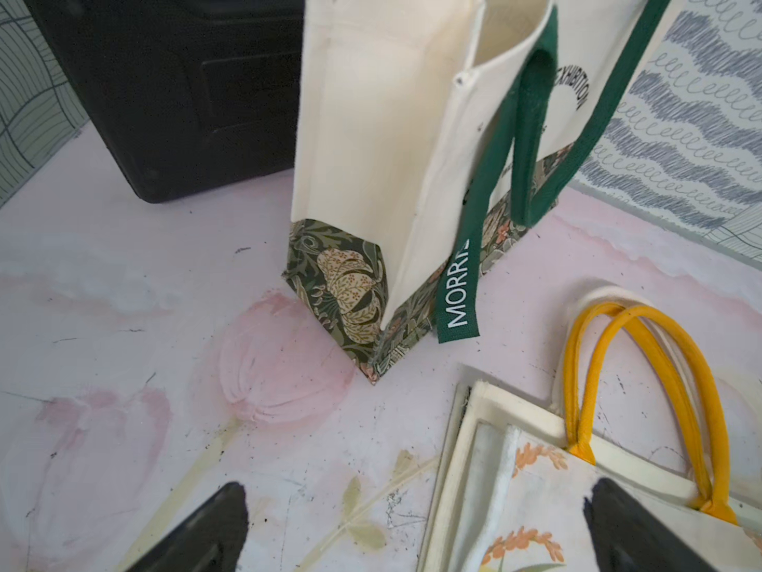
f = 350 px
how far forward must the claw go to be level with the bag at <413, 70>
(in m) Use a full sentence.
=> Along where the gripper points, the separation between its tips and the bag at <413, 70> is 0.111m.
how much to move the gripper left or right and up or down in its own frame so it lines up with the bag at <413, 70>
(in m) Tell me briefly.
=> It's 0.002m to the left and 0.103m up.
